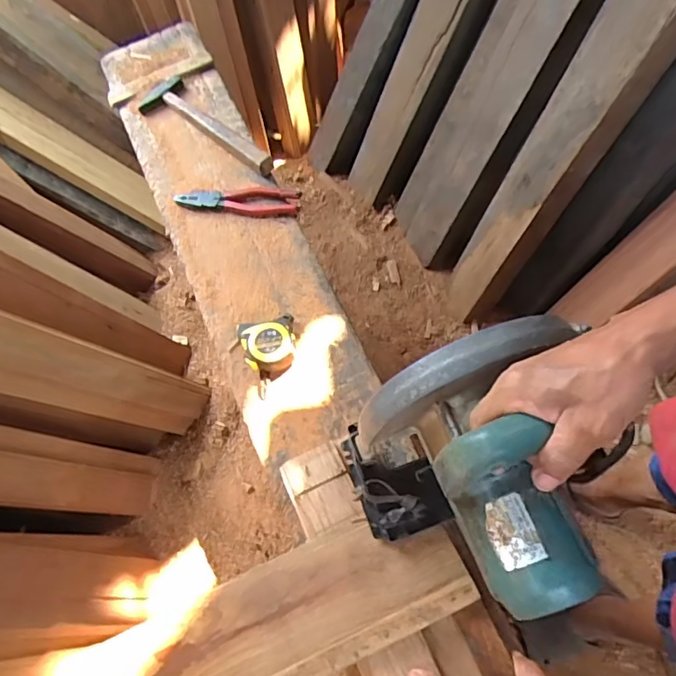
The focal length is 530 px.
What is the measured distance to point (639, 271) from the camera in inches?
40.80

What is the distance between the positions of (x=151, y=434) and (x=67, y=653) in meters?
0.370

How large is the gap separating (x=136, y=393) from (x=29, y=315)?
20.8 cm

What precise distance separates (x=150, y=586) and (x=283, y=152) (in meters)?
1.128

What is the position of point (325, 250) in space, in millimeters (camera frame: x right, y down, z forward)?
(-34, -227, 1390)

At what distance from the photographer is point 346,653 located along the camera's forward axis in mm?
507

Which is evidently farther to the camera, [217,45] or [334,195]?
[334,195]

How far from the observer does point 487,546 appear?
0.427 m

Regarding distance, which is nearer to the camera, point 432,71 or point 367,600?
point 367,600

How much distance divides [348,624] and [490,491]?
21.2 cm

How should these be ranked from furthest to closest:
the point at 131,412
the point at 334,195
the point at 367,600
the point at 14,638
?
the point at 334,195
the point at 131,412
the point at 14,638
the point at 367,600

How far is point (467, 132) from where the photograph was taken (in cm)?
107.1

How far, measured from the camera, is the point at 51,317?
0.821 m

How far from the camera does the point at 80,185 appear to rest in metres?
1.185

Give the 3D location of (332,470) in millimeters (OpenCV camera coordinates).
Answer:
(-7, 147, 589)

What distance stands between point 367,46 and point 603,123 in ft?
1.815

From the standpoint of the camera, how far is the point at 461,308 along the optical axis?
1.272m

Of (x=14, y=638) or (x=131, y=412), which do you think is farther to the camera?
(x=131, y=412)

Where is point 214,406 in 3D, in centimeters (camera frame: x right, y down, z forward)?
(-24.1, 13.3, 103.8)

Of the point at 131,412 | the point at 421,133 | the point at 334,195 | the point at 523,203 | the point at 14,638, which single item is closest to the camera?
the point at 14,638

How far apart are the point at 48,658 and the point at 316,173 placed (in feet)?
3.884

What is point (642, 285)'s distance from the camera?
1.036 m

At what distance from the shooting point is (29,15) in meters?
1.080
